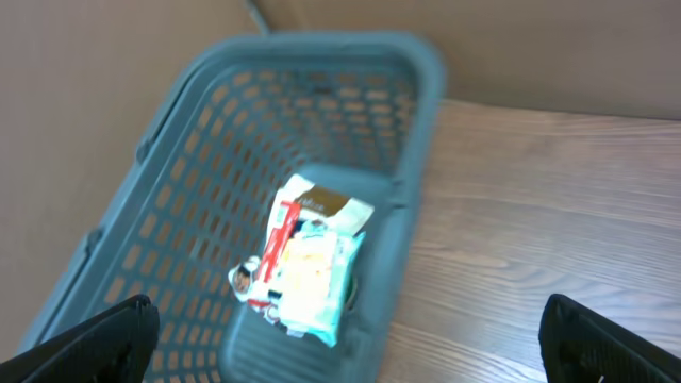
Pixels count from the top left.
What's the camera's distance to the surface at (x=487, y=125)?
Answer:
57.1 cm.
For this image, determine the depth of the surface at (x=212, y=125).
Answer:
43.2 cm.
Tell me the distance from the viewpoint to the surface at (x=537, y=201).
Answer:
49.7 cm.
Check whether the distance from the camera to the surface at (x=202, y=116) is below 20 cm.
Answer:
Nope.
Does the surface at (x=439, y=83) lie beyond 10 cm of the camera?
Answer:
Yep.
